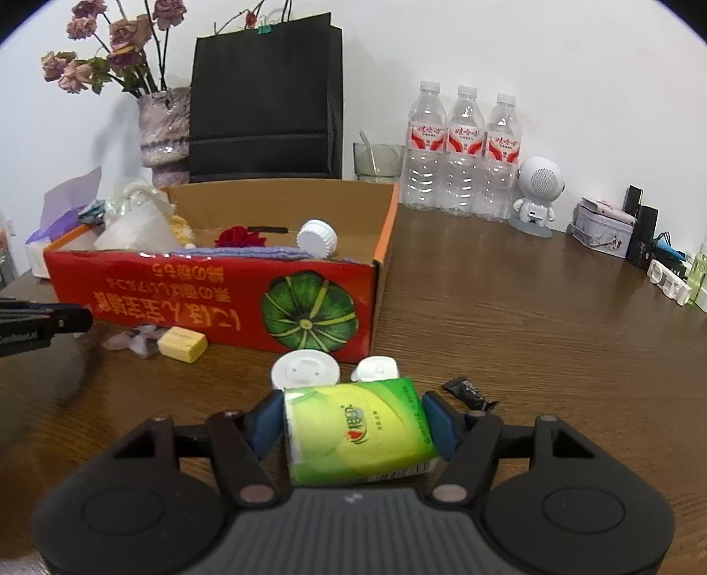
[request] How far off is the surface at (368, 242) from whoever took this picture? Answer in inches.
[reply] 15.0 inches or so.
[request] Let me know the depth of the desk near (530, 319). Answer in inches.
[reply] Maybe 10.4 inches.
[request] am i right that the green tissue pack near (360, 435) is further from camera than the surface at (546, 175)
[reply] Nope.
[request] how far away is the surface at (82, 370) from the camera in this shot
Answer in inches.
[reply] The surface at (82, 370) sits about 7.3 inches away.
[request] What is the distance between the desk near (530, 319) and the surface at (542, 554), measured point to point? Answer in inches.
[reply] They're about 10.4 inches apart.
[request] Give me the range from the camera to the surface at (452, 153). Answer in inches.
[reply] It's about 18.2 inches away.
